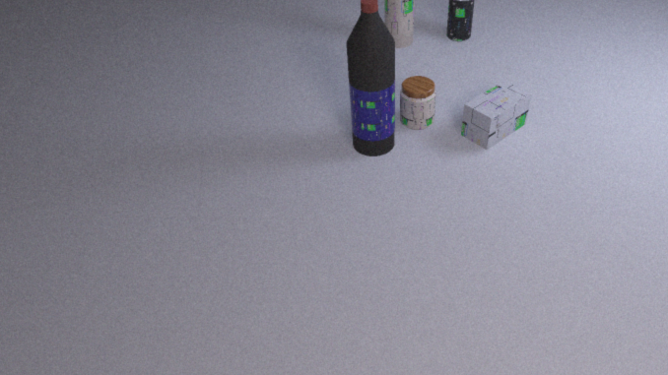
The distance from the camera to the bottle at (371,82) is 95.8 centimetres.
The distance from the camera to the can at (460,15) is 134.8 centimetres.
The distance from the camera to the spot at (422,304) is 81.3 centimetres.
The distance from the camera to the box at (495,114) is 102.0 centimetres.
